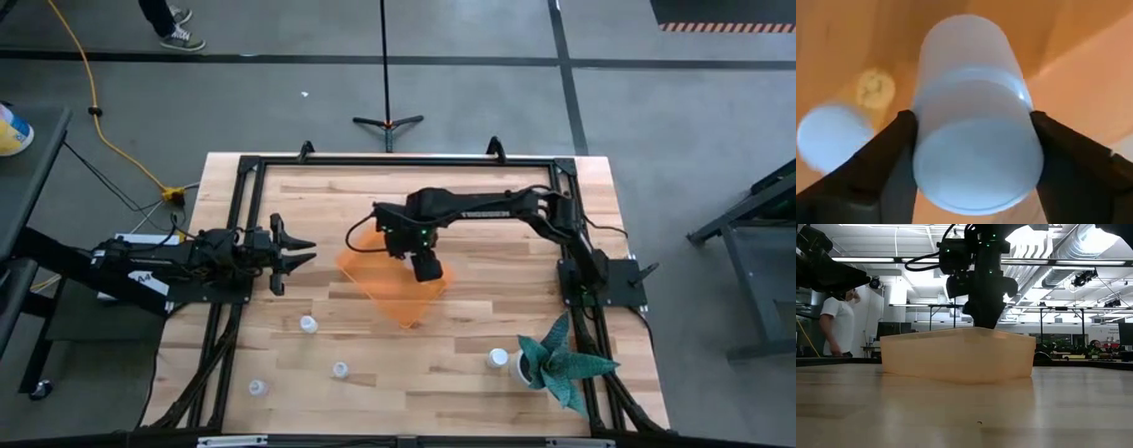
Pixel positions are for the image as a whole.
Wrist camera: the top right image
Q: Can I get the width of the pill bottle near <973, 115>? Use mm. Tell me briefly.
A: Edge to edge, the pill bottle near <973, 115> spans 31 mm.
